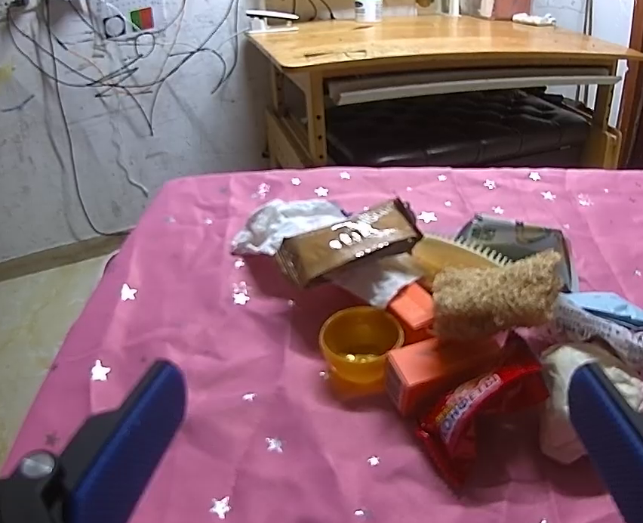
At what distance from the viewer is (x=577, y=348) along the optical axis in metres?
0.187

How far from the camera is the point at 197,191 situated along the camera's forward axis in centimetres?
42.1

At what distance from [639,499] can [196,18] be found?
1598 millimetres

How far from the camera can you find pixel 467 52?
0.957 meters

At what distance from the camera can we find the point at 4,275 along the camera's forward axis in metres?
1.607

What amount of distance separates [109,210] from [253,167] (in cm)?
58.0

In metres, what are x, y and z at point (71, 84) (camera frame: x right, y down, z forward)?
(-0.864, -0.578, 1.330)

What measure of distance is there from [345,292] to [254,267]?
70 millimetres

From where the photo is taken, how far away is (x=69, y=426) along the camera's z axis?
215mm

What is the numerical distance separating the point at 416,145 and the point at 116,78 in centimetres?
101.5

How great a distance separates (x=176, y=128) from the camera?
1.531 m

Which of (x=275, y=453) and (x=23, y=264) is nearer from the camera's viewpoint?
(x=275, y=453)

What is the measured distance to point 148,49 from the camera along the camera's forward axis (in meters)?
1.352

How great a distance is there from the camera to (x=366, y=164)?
1118 mm

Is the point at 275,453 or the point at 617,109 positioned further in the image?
the point at 617,109

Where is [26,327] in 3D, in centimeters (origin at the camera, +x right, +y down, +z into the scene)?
(-105.0, 23.9, 139.2)

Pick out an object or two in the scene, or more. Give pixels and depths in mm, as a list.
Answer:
- desk (444, 45): 1009 mm

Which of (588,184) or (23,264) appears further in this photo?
(23,264)
